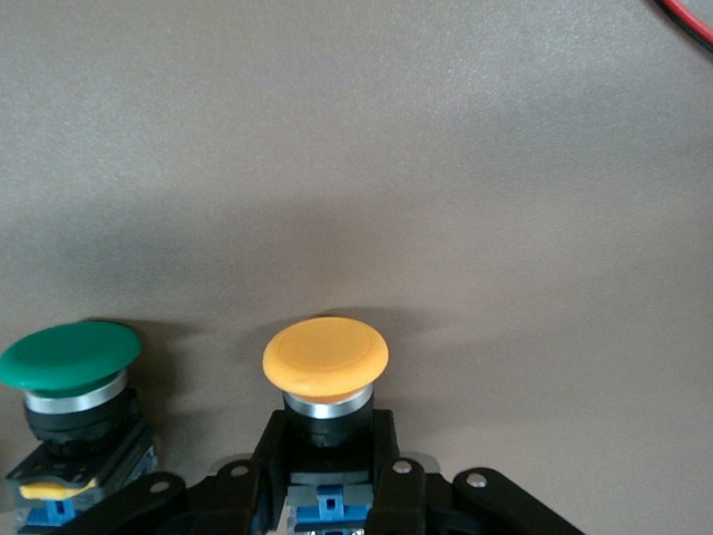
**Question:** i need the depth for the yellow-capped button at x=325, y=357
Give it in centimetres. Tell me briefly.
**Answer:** Looks like 13.0 cm.

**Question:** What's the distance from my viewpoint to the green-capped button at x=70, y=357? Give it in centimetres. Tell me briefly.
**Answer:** About 13.5 cm from the camera.

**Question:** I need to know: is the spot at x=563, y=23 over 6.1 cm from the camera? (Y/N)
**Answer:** Y

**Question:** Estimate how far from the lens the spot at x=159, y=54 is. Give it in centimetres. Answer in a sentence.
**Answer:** It's 13.0 cm away.

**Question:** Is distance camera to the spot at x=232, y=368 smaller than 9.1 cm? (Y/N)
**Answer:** N

